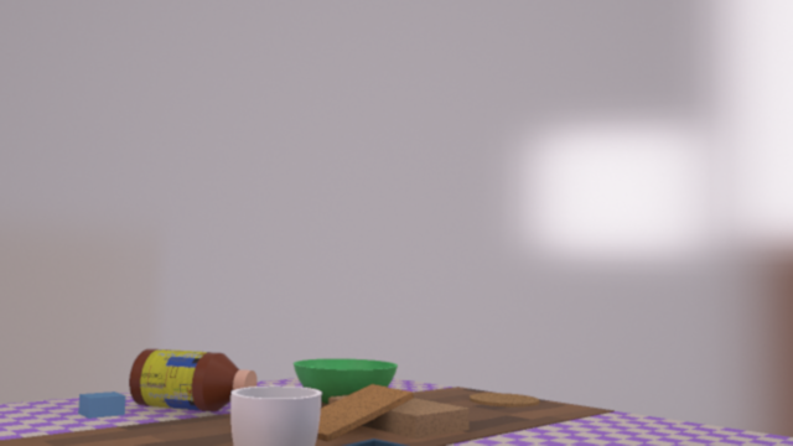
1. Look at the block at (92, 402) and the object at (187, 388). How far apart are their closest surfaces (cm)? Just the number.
1.2
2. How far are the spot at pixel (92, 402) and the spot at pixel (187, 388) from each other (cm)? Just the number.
9.5
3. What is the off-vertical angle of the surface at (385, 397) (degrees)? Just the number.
75
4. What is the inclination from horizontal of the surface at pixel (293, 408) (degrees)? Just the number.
89
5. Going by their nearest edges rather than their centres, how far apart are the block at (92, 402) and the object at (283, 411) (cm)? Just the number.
22.4
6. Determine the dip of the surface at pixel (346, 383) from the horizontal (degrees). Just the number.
63
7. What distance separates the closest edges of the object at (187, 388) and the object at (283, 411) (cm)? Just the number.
15.5
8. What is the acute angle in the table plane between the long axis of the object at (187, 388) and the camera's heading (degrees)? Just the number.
73
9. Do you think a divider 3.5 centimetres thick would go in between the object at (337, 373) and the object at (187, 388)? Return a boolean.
true
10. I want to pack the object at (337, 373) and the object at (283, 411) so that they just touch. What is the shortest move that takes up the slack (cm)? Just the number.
20.1
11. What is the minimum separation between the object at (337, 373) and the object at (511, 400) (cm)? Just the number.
10.4
